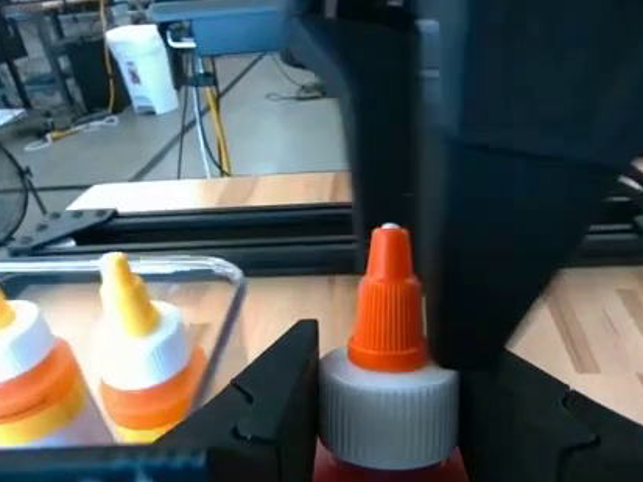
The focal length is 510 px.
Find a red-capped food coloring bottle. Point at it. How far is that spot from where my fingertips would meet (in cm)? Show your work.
Where the fingertips would meet: at (390, 348), depth ≈ 11.0 cm
Red-capped food coloring bottle: at (390, 481), depth ≈ 8.4 cm
Ahead = object depth − fingertip depth = 8.4 − 11.0 = -2.6 cm
Right of the fingertips ≈ -0.2 cm
Down from the fingertips ≈ 1.8 cm
Straight-line distance = √(ahead² + right² + down²) = √((-2.6)² + (-0.2)² + 1.8²) = 3.2 cm
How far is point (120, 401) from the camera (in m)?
0.15
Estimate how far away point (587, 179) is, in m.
0.07
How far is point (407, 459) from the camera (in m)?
0.08
